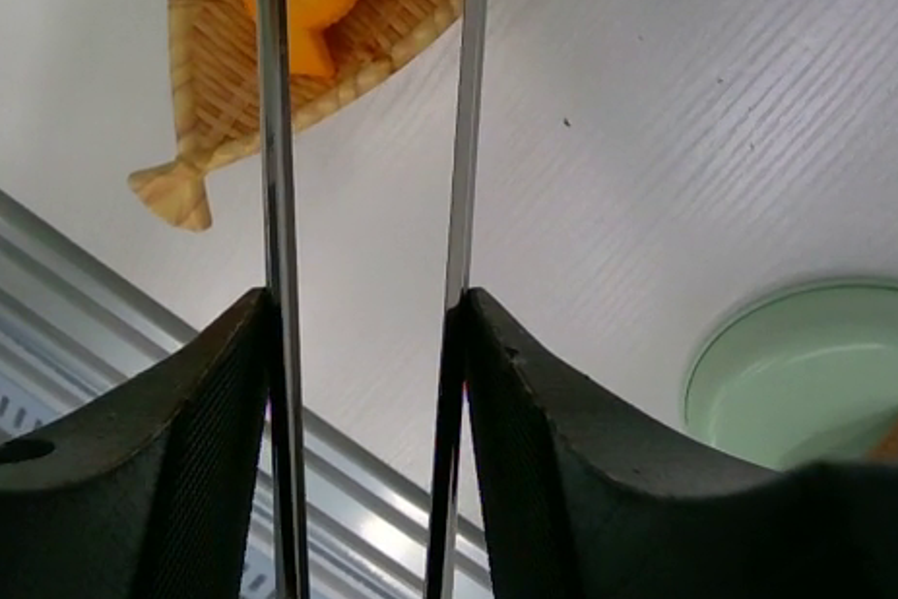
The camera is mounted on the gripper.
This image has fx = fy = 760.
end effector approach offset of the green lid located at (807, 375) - 3cm
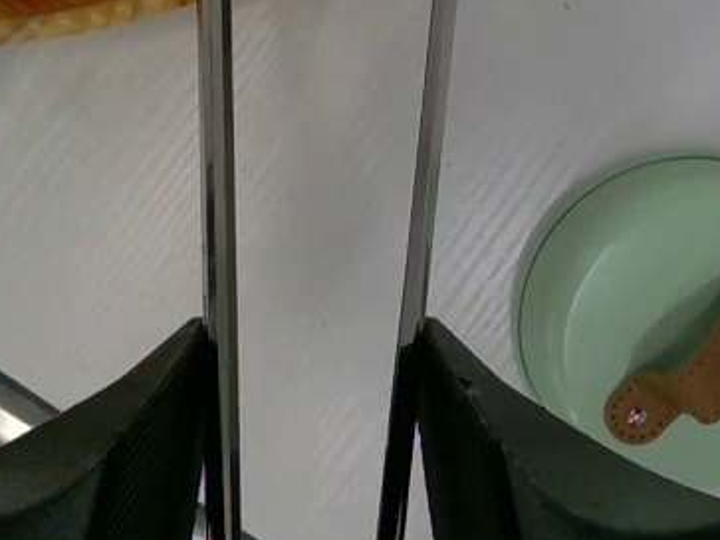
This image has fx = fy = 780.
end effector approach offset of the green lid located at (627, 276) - 6cm
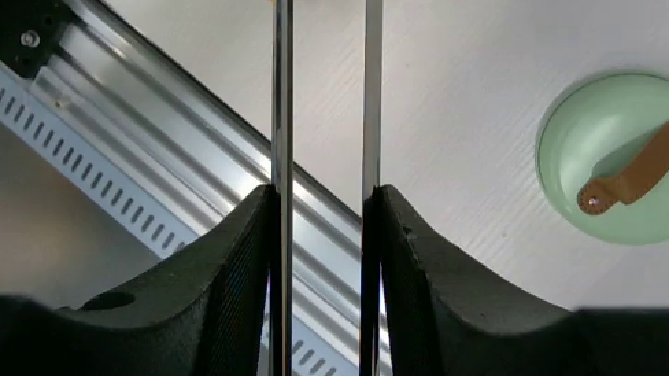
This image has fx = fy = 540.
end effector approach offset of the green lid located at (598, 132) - 12cm
